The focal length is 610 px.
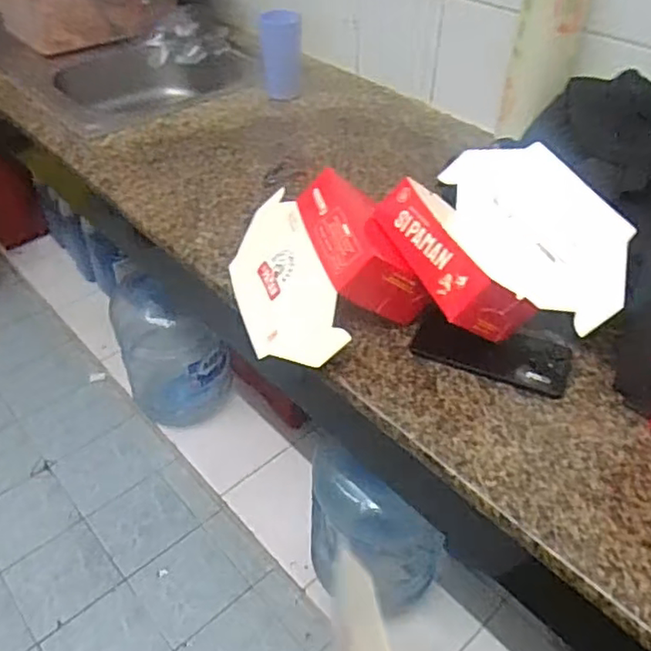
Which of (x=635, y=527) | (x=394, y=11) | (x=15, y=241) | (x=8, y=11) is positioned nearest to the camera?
(x=635, y=527)

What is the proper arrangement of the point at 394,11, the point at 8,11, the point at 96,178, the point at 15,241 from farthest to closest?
1. the point at 15,241
2. the point at 8,11
3. the point at 394,11
4. the point at 96,178

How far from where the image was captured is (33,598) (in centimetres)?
132.3

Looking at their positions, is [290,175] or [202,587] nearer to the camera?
[290,175]

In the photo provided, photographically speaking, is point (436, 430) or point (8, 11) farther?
point (8, 11)

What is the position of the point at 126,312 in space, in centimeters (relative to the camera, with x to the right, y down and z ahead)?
(-49.8, -3.4, 153.4)

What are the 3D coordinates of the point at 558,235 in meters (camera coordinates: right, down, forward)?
(0.261, -0.101, 0.687)

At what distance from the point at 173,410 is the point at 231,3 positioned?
100.2 centimetres

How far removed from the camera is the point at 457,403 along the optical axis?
2.080 feet

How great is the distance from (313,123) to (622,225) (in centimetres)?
63.7

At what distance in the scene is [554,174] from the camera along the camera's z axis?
2.318 ft

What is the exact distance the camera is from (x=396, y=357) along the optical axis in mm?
684

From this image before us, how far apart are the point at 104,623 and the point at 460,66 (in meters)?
1.321

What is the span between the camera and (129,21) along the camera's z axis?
1.444m

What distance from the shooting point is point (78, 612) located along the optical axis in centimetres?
131.3

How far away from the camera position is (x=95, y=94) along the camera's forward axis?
1.350 metres

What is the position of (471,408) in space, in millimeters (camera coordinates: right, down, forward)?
(150, 85, 630)

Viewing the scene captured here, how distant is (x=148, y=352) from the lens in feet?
5.117

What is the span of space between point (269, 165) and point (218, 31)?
0.665 m

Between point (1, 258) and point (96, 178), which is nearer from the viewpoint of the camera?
point (96, 178)

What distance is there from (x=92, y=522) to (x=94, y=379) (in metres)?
0.483

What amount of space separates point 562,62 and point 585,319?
0.454 meters

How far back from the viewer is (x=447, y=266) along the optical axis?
61.4 centimetres
